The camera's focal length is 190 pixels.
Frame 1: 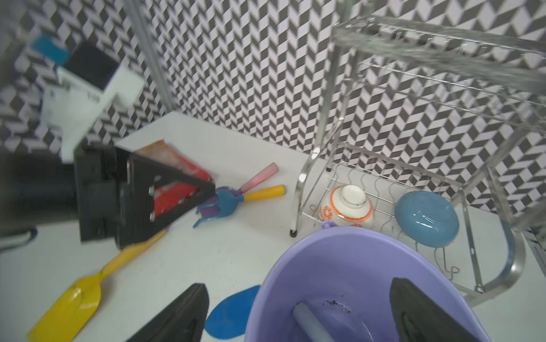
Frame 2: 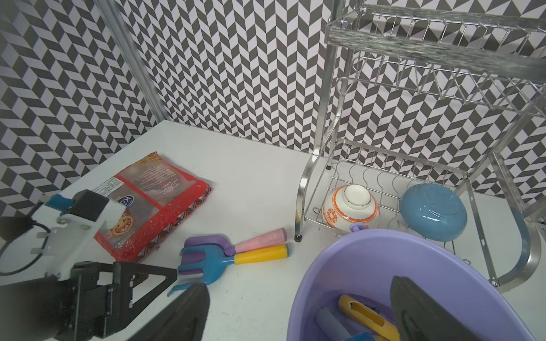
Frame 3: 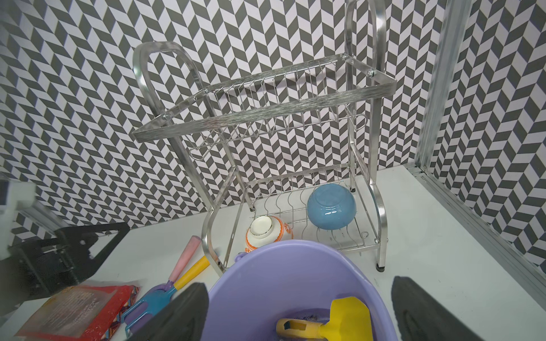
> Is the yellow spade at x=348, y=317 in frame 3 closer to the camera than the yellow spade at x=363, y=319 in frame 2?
yes
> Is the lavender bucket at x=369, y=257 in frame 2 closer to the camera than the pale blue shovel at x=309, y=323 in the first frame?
yes
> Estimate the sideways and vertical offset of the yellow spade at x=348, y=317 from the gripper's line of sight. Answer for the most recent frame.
0.07 m right, 0.16 m down
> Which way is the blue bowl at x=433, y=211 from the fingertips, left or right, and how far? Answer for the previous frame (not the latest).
0.26 m right
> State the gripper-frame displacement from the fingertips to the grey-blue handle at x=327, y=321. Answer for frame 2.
0.06 m right, 0.21 m down, 0.10 m forward
